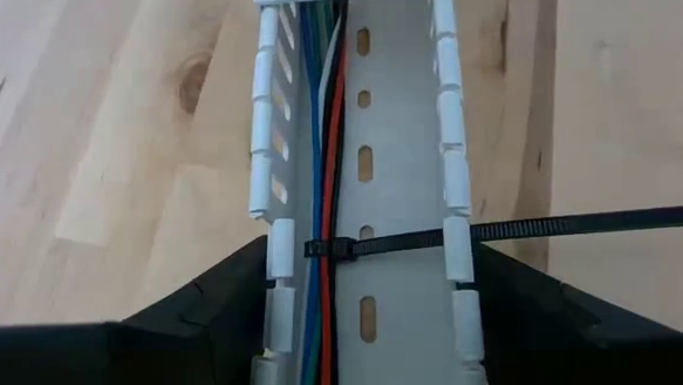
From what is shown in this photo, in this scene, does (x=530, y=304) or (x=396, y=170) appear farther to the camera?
(x=396, y=170)

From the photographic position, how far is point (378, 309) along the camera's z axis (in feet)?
0.365

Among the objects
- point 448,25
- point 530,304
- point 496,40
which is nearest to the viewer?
point 530,304

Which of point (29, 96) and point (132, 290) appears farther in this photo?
point (29, 96)

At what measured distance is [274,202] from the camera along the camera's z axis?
9.1 cm

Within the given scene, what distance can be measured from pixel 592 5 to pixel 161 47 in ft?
0.589

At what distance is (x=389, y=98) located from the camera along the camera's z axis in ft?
0.416

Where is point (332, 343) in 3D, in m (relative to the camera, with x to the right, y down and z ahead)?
(-0.003, 0.044, 0.110)

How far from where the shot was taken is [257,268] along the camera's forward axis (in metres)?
0.084

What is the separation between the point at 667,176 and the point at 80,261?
0.683 feet

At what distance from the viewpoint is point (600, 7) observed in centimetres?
14.3

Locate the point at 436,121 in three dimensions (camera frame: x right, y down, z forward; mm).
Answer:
(31, -23, 123)

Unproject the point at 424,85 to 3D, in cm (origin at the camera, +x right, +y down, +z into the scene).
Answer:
(2.8, -3.6, 12.7)

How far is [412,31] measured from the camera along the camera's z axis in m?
0.132

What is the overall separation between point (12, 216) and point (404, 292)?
0.536 ft

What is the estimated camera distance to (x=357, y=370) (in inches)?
4.29

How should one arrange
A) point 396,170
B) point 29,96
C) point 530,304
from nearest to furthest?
point 530,304 < point 396,170 < point 29,96

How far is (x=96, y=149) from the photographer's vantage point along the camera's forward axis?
0.519 feet

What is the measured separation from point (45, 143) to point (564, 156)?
210 millimetres

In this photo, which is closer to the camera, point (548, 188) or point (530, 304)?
point (530, 304)

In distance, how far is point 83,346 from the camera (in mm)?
34

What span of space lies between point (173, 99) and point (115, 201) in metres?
0.049

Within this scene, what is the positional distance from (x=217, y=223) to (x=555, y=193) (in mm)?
118
